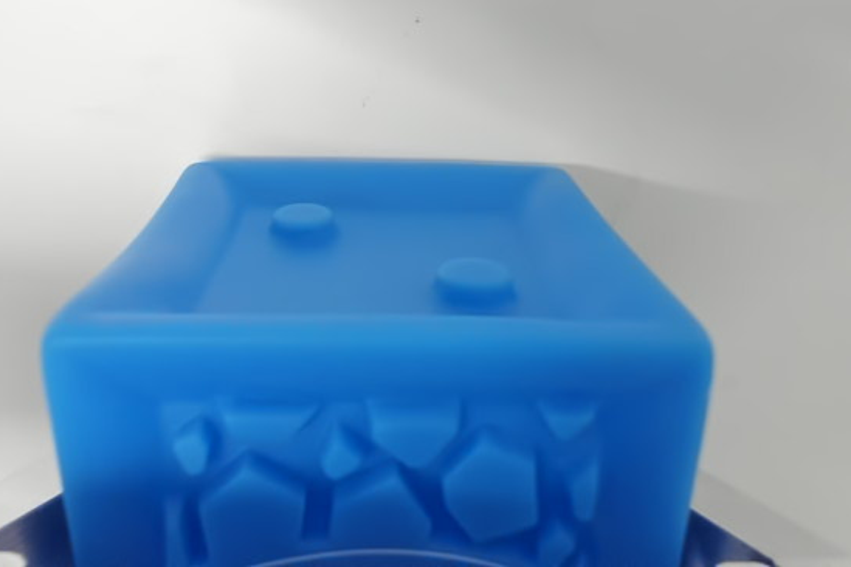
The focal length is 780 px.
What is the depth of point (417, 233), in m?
0.093
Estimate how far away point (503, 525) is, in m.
0.072
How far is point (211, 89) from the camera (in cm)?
11.0
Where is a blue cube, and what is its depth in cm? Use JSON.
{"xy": [375, 366], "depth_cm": 6.7}
